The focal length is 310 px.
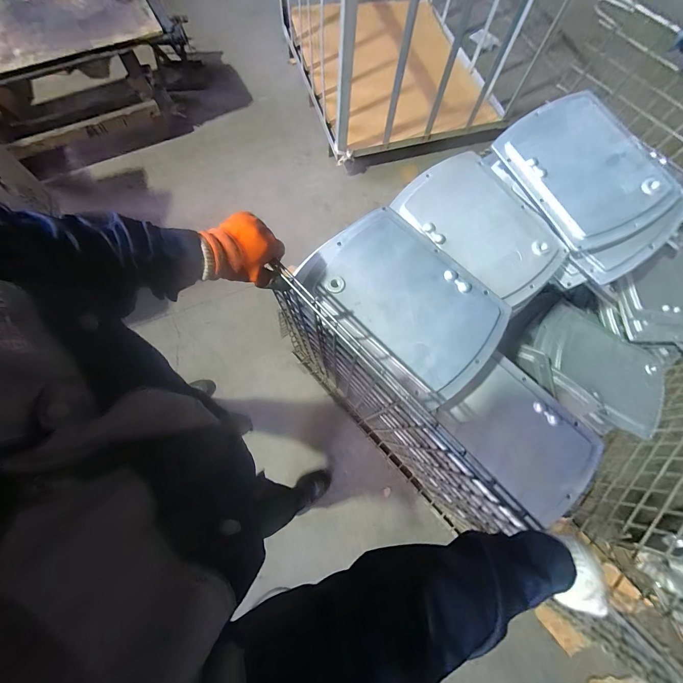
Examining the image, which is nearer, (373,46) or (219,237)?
(219,237)

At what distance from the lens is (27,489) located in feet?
0.524

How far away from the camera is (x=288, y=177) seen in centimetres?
175.4

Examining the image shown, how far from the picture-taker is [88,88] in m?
1.928

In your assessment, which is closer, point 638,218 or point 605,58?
point 638,218

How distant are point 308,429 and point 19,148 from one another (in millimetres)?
2137

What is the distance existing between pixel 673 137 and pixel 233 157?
1837mm

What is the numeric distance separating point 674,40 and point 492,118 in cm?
119.2

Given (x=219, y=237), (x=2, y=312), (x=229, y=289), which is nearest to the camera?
(x=2, y=312)

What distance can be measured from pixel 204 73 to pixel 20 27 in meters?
0.926

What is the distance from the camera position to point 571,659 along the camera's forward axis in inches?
45.87

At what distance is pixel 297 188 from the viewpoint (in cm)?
177.5

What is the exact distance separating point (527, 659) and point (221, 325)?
185.6 cm

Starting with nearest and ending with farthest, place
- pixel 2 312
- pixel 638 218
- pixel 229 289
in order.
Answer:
pixel 2 312 < pixel 638 218 < pixel 229 289

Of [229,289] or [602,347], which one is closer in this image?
[602,347]

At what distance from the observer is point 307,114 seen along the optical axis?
5.684 ft

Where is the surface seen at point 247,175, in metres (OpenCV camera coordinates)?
(-0.537, -0.944, 1.755)

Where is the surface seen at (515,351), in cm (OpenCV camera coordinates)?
(47.5, 2.9, 83.9)

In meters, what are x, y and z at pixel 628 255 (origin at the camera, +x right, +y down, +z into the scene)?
(0.656, -0.196, 0.705)

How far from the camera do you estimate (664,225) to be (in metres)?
0.694

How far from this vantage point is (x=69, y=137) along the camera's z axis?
1693 millimetres

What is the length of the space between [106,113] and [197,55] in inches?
32.97

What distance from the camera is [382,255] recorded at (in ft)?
1.980
